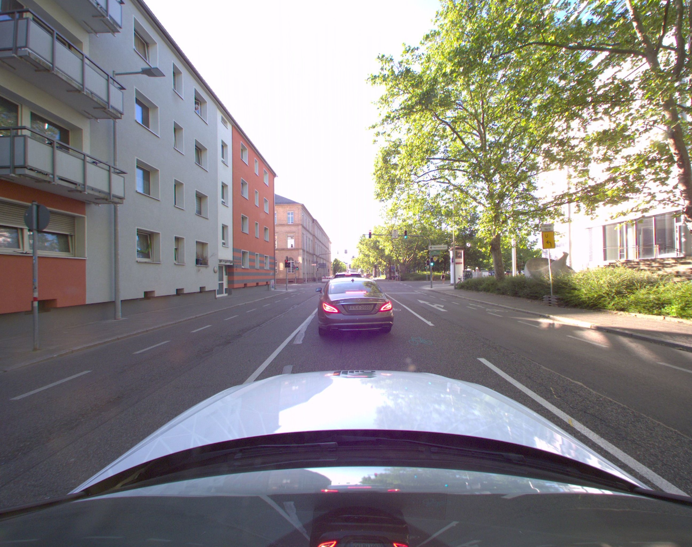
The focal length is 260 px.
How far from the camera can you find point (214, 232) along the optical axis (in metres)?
15.8

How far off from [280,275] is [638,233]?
4282 cm

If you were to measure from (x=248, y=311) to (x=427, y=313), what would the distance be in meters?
7.66

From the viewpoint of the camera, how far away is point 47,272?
7185 millimetres

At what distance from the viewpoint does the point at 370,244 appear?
72.3 m

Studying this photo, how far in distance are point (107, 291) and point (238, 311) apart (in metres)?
4.47

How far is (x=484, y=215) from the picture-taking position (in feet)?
53.9

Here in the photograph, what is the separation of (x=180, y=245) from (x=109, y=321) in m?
5.19

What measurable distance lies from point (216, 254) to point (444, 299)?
46.2 feet

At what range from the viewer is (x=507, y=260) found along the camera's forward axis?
54055mm

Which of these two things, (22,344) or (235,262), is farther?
(235,262)

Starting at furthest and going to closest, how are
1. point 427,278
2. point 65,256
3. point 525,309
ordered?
point 427,278 > point 525,309 > point 65,256

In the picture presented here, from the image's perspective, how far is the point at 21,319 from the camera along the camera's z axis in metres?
6.77

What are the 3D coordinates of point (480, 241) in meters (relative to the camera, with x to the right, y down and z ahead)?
(8.89, -2.03, 17.73)

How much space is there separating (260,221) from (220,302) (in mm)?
11150

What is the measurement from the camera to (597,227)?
2324 cm

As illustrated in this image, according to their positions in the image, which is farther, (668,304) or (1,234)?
(668,304)

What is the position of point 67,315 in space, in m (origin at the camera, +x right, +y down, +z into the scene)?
(-8.58, 1.30, 7.86)

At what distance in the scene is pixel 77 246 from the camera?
8251 mm

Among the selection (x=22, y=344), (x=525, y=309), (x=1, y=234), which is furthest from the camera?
(x=525, y=309)

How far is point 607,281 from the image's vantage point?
30.9 ft

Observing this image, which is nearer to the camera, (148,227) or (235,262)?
(148,227)

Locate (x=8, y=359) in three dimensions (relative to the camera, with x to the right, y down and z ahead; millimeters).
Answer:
(-6738, 1690, 5093)
